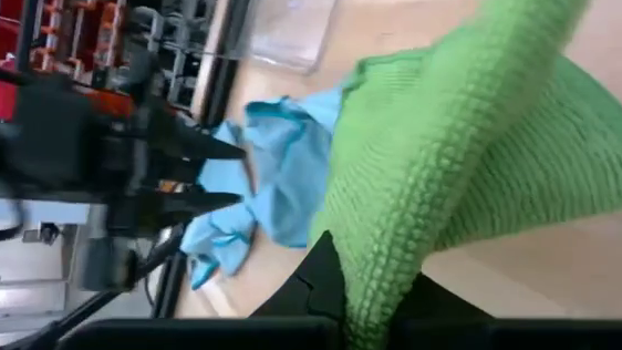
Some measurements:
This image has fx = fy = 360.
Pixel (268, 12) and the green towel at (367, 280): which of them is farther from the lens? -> Pixel (268, 12)
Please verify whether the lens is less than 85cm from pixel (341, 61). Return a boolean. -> True
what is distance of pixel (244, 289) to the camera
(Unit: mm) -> 508mm
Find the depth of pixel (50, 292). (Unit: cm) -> 459.1cm
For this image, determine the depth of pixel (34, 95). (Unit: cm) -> 21.2cm
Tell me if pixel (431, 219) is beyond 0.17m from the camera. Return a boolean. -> False
